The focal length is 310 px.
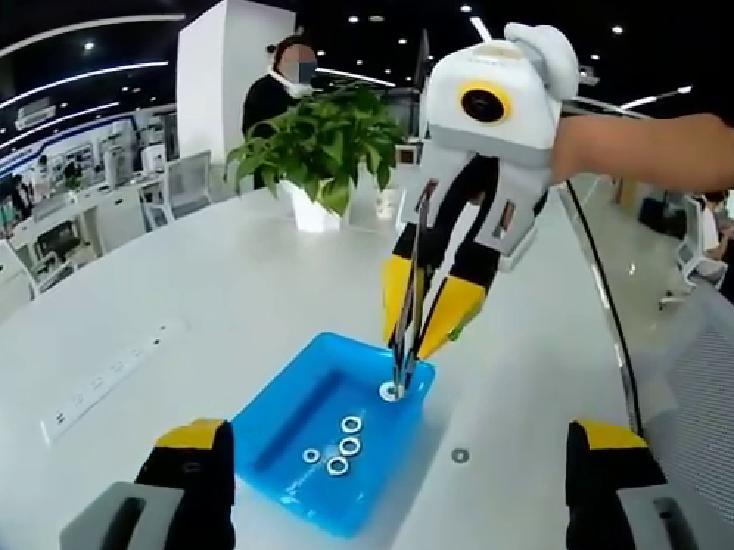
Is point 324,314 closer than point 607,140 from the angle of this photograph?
No

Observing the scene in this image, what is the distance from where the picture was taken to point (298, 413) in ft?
0.89

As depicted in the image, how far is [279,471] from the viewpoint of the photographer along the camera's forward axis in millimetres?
218

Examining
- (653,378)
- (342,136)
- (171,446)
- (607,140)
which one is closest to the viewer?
(171,446)

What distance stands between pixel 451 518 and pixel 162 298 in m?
0.54

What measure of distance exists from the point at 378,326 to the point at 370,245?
272 millimetres

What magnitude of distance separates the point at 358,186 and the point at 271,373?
0.95 meters

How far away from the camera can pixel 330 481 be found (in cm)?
21.2

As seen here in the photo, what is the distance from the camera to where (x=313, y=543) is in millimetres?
163

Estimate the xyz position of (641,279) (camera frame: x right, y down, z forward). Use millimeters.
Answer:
(2479, 14, 2014)

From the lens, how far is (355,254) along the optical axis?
1.981ft

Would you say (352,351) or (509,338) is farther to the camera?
(509,338)

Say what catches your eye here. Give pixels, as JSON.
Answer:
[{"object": "washer", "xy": [392, 392]}]

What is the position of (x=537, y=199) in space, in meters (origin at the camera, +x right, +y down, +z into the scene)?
(0.097, -0.044, 0.156)

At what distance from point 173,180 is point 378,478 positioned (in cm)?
251.6

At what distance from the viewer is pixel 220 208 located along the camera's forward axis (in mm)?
998

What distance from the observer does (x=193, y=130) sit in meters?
2.81

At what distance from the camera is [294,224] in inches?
30.79
